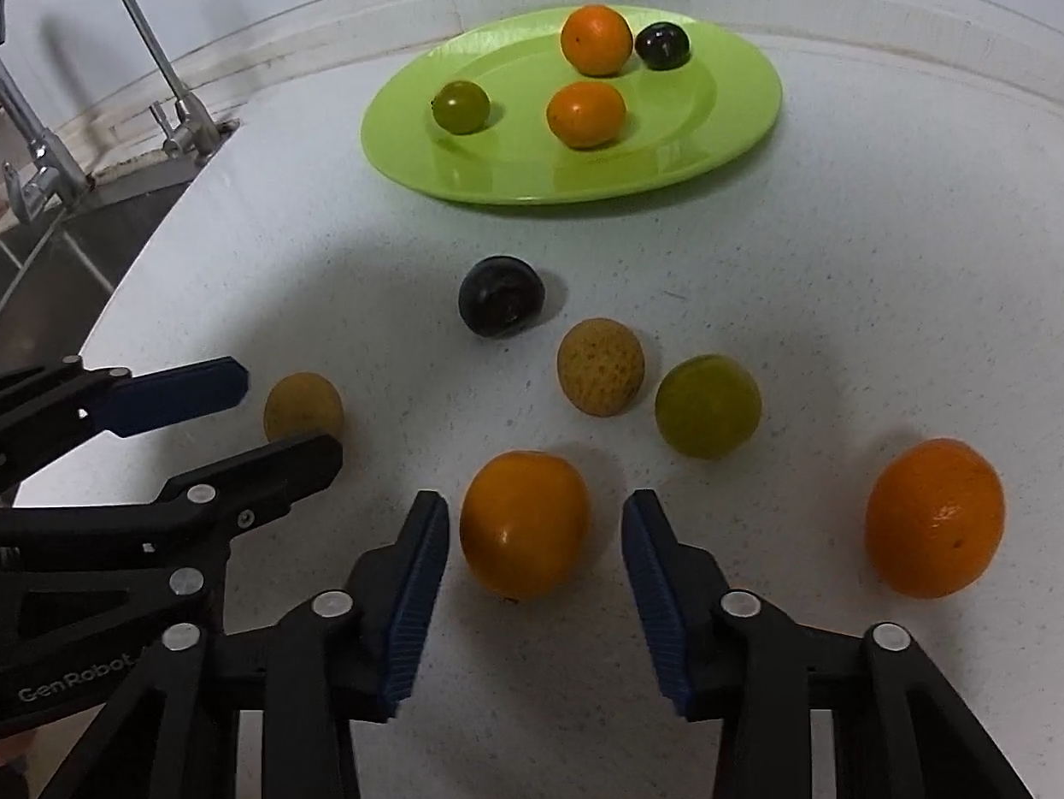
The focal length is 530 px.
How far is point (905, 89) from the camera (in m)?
0.238
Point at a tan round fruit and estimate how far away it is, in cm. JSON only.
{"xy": [303, 408], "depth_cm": 14.9}
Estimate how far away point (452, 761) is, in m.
0.105
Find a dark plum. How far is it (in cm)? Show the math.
Location: (502, 294)
Edges: (463, 322), (533, 270)
Apparent size = √((533 - 463)² + (322 - 270)²) = 87 px
Real size ≈ 2.8 cm
Depth = focal length × real size / apparent size = 530 × 2.8 / 87 = 17.1 cm
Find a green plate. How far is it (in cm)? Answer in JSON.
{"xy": [733, 134], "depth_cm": 19.5}
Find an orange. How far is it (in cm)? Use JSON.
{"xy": [526, 523], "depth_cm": 11.3}
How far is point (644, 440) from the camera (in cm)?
14.8
